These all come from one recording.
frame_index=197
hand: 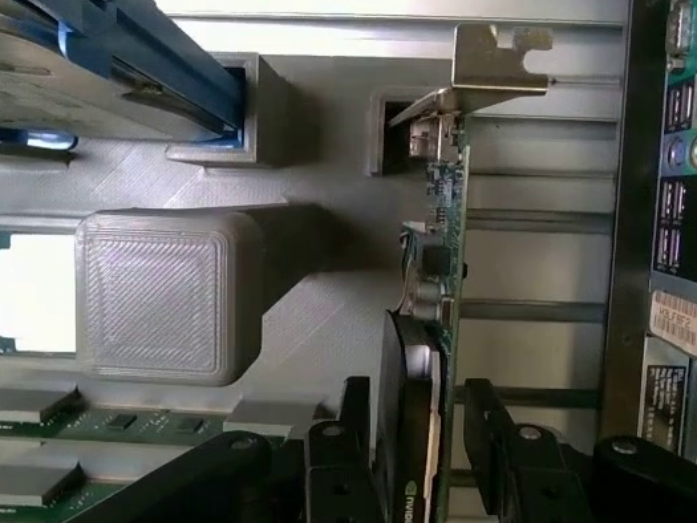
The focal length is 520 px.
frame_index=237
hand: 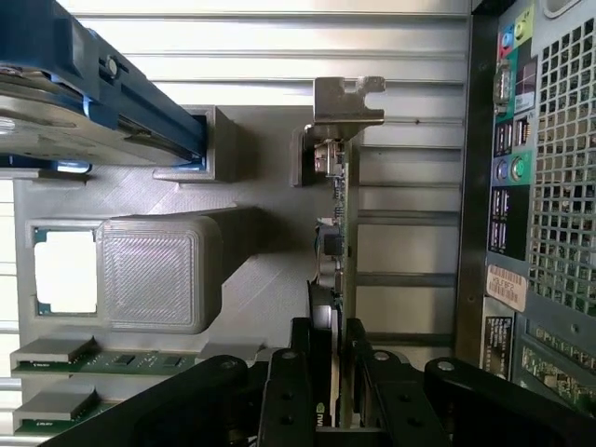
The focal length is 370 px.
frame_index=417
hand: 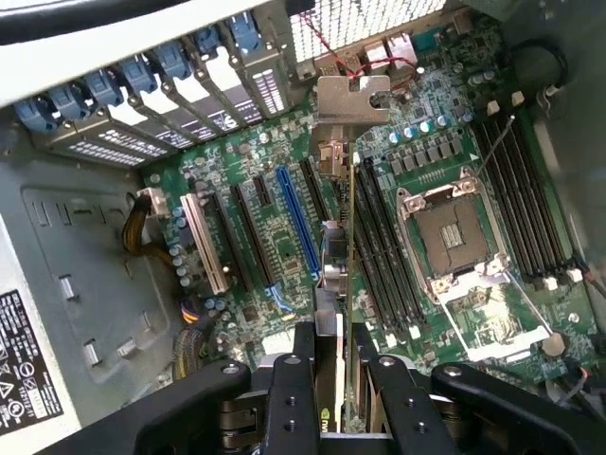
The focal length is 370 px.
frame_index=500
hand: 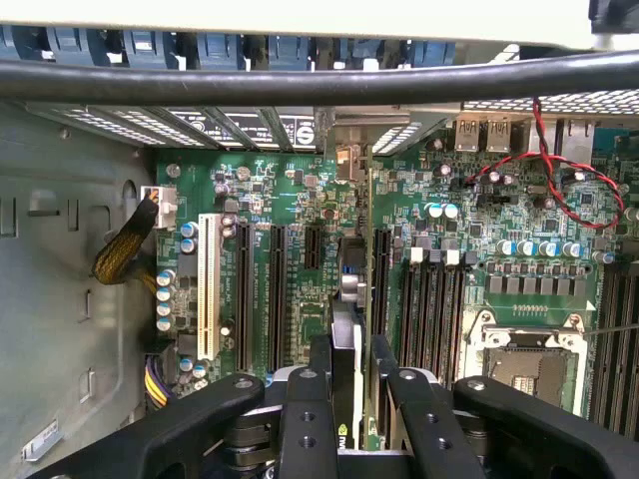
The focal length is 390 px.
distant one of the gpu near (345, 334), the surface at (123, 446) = The gpu near (345, 334)
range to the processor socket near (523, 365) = 24.3 cm
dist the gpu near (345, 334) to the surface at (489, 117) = 14.4 cm
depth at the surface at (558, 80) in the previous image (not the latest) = 26.2 cm
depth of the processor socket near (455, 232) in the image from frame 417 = 30.9 cm
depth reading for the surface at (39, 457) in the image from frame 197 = 24.2 cm
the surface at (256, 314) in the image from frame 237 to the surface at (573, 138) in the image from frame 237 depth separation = 8.7 cm
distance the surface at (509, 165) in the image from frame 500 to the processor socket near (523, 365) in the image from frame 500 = 12.4 cm
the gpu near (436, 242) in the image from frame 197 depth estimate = 15.6 cm
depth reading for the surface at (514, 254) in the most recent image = 23.8 cm
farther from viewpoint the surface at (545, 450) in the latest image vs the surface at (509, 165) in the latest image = The surface at (509, 165) in the latest image
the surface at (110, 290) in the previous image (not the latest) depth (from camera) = 23.8 cm
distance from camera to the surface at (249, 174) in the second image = 22.4 cm
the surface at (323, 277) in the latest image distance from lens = 24.0 cm
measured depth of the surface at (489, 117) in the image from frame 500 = 20.6 cm
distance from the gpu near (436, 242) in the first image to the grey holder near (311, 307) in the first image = 8.6 cm
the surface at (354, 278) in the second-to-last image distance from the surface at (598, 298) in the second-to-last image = 19.7 cm
